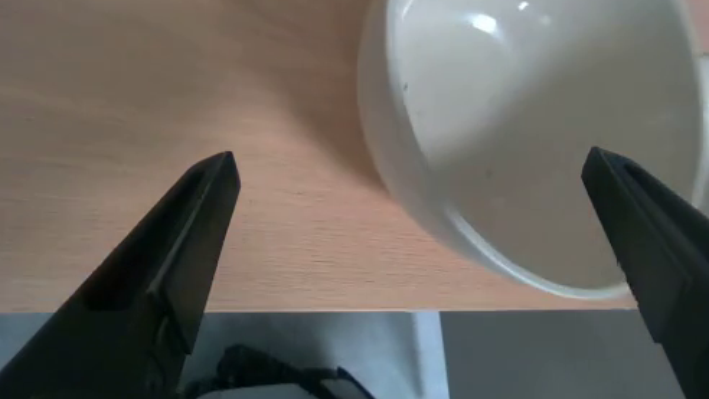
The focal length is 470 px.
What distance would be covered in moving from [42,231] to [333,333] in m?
0.912

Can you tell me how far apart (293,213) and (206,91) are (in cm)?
5.7

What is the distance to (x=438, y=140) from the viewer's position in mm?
219

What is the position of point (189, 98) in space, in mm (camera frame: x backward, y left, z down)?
(-176, 61, -37)

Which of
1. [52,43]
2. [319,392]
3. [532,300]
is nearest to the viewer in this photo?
[52,43]

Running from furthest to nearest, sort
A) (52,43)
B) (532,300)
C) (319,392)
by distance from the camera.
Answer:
(319,392) > (532,300) > (52,43)

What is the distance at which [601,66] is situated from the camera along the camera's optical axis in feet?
0.680

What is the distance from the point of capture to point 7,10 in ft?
0.502

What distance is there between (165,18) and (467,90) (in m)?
0.133

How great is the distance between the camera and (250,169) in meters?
0.185

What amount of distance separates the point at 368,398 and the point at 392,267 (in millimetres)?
691

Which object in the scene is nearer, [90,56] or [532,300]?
[90,56]

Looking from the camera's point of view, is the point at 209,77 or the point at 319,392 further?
the point at 319,392

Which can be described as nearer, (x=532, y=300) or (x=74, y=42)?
(x=74, y=42)

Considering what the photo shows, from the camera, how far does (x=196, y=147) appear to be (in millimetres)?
177

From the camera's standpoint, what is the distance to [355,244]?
0.203 meters

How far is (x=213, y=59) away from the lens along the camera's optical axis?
17.9cm

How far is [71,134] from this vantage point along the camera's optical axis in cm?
16.2

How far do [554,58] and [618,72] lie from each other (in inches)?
1.16

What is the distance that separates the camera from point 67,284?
0.524 feet

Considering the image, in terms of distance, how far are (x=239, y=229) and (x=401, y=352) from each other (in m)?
0.982

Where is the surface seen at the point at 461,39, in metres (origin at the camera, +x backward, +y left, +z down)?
(-0.215, -0.050, -0.075)

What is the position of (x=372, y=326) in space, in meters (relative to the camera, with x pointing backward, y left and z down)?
(-1.061, -0.042, 0.283)
